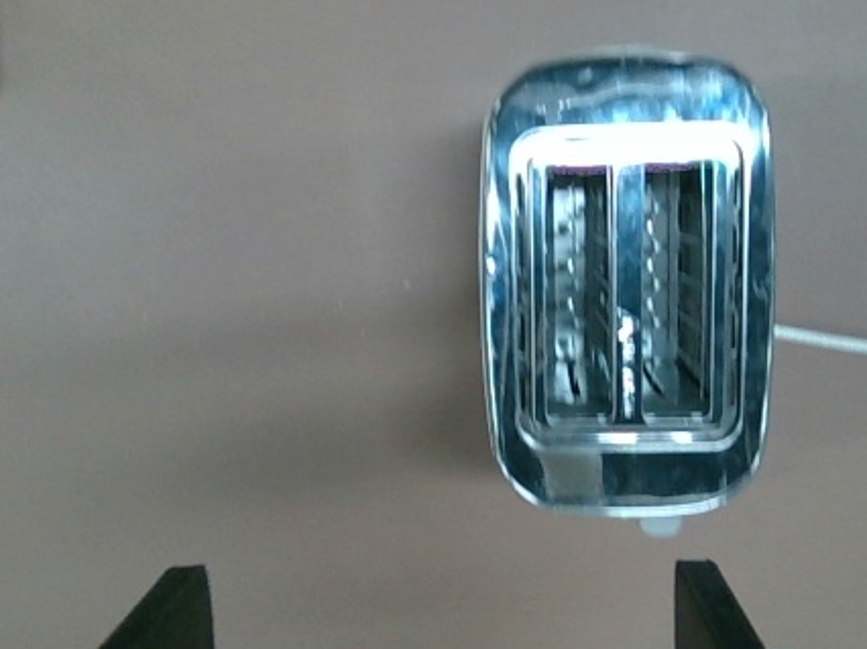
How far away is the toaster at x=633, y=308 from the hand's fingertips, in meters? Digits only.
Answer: 0.271
